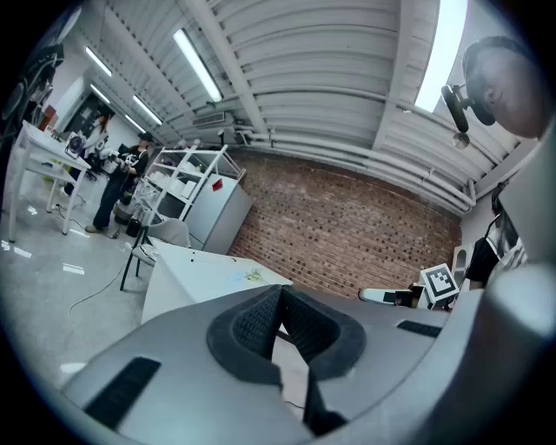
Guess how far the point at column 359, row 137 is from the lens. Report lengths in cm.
163.3 centimetres

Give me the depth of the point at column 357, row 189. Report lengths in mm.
1765 millimetres

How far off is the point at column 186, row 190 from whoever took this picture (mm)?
1749 millimetres

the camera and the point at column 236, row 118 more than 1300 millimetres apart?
yes

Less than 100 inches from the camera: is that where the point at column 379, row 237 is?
yes

